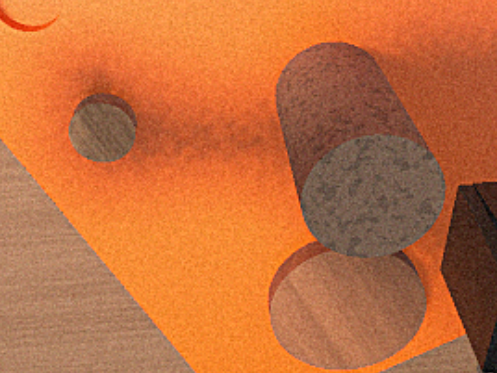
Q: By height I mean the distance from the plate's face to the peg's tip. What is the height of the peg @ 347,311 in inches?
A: 0.3
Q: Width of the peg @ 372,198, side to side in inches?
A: 1.1
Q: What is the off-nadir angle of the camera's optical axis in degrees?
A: 31
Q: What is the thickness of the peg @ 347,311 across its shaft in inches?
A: 1.8
